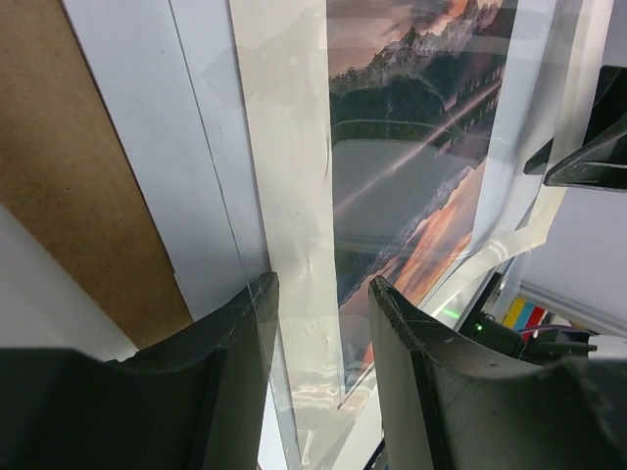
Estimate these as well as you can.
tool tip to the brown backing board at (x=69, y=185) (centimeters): 9.1
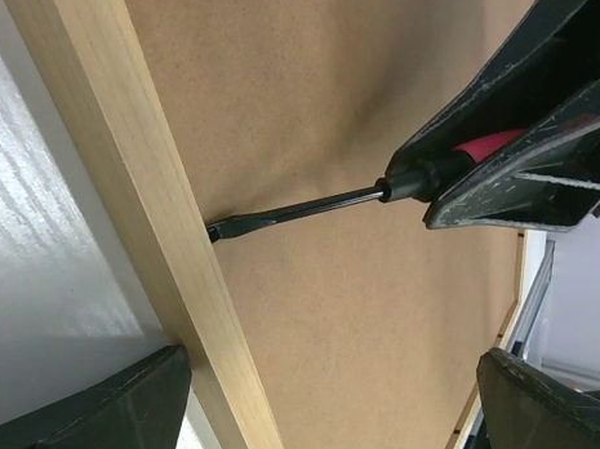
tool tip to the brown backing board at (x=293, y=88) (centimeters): 9.1
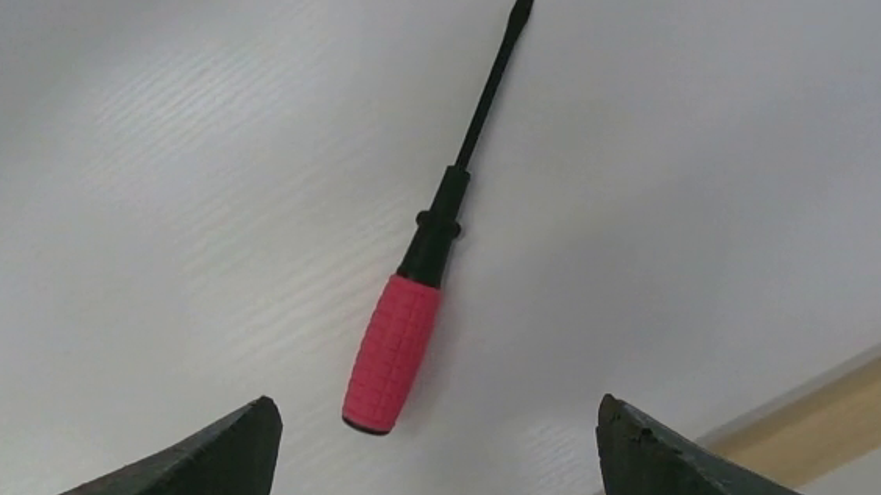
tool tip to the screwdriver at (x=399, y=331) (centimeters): 6.3
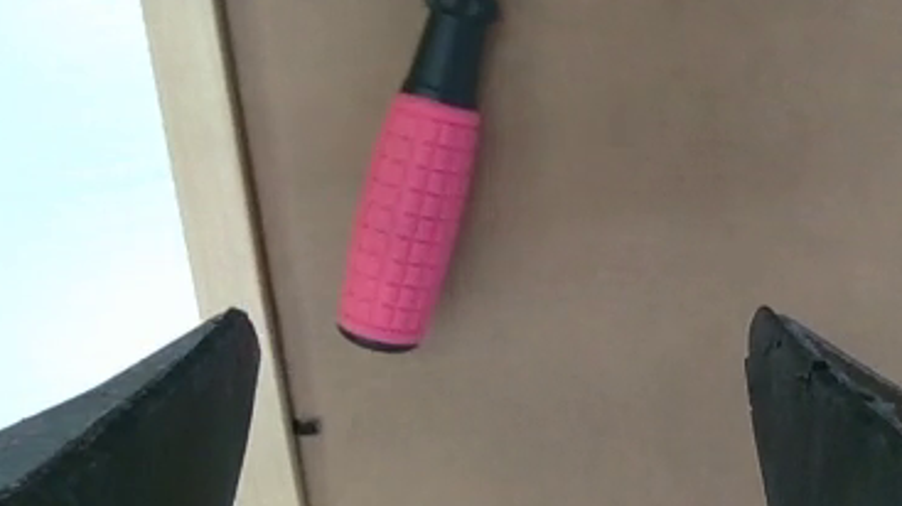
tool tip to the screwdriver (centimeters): 7.0
